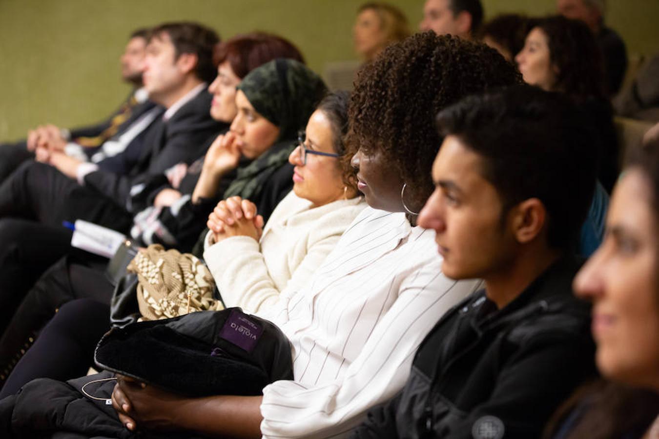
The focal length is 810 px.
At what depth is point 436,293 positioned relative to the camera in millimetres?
1280

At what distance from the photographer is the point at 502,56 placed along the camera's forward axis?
4.65 feet

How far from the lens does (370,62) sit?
59.1 inches

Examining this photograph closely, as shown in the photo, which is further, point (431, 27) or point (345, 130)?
point (431, 27)

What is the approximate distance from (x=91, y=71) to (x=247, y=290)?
168 inches

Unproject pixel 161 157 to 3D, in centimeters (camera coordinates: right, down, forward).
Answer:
(-67, -25, 321)

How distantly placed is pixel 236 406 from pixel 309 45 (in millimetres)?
4494

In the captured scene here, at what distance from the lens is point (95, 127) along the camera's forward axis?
4.56m

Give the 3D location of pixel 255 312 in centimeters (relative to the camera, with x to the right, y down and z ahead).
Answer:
(-17, 21, 182)

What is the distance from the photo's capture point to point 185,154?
3.13 meters

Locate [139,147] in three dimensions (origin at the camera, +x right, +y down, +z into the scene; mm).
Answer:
(-875, -334, 3730)

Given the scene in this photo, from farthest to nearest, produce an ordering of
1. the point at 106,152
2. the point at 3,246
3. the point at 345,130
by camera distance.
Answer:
the point at 106,152 > the point at 3,246 > the point at 345,130

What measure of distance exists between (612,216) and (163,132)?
9.35 feet

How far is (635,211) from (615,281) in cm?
7

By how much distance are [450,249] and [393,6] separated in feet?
13.8

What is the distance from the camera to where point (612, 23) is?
16.9 feet

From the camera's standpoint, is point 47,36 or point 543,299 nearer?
point 543,299

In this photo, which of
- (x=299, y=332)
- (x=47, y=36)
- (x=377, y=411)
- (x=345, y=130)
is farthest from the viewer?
(x=47, y=36)

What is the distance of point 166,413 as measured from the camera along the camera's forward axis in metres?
1.44

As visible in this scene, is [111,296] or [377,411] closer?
[377,411]

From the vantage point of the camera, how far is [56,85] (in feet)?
18.7

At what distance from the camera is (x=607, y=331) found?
32.1 inches

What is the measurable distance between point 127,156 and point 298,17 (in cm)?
228
